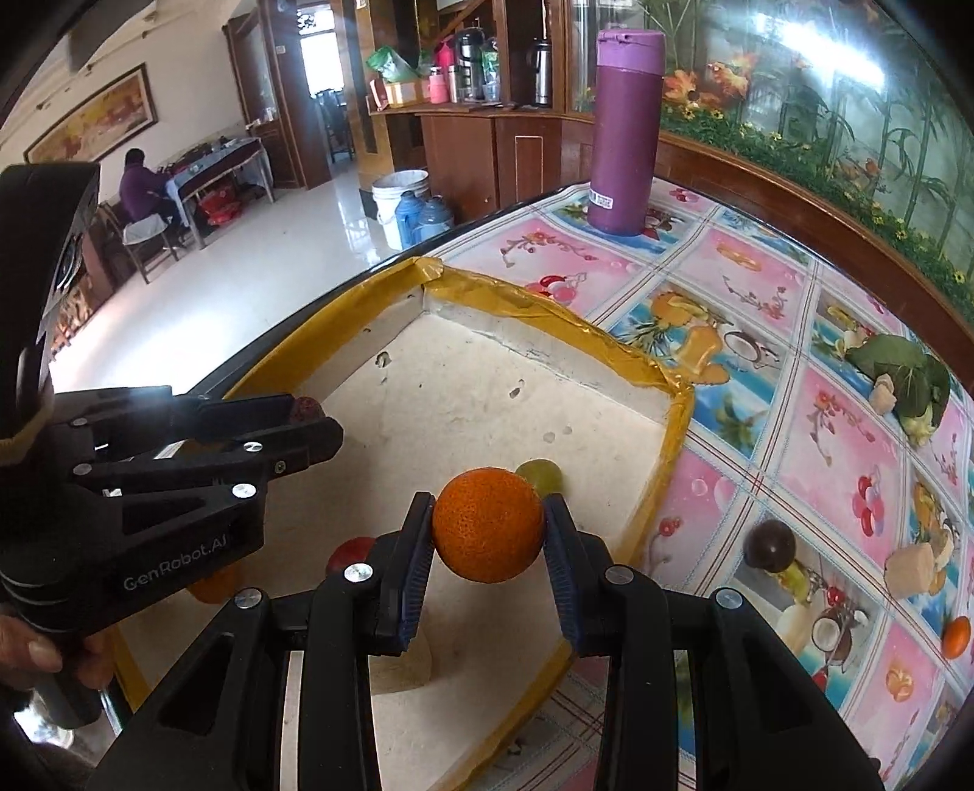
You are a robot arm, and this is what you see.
Input: For a viewer looking at a mirror reflection of this photo, which item sits on the left-hand side, the dark purple round fruit at [769, 544] or the red round fruit at [350, 553]?
(A) the red round fruit
(B) the dark purple round fruit
Output: (B)
Input: Turn this picture upside down. Is the dark purple round fruit at [769, 544] then on the right or left of the round orange tangerine at [489, 524]?
(A) left
(B) right
Output: (A)
